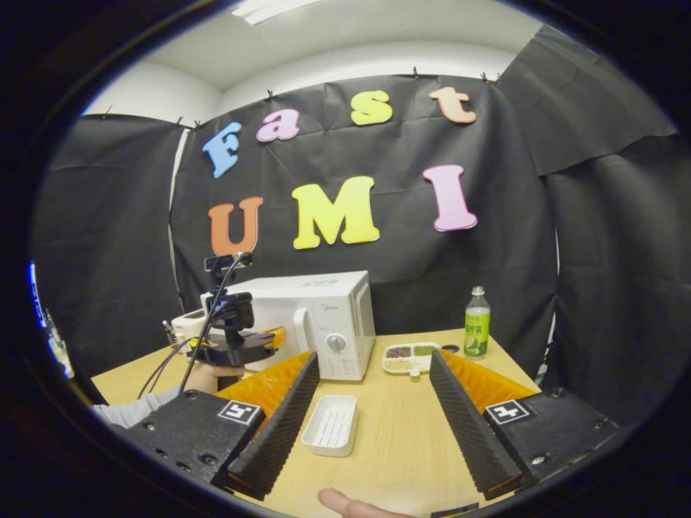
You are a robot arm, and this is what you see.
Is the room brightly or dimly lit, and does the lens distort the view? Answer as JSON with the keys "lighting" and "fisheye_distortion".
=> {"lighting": "bright", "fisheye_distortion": true}
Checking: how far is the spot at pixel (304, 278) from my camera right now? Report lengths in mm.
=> about 740 mm
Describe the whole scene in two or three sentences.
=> A fisheye view shows a light wooden table with a white microwave, a plastic bottle and small white trays, with two dark gripper jaws reaching in from the bottom. Behind the table hang black cloths decorated with large colourful letters. A person's hand is at the left with a dark device and cables, and fingers show at the bottom edge.
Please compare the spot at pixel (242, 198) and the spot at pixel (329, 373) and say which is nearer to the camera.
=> the spot at pixel (329, 373)
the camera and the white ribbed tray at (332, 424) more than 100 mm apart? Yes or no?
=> yes
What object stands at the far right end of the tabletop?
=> It is a plastic bottle with a green label and a pale cap.
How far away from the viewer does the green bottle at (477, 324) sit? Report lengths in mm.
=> about 458 mm
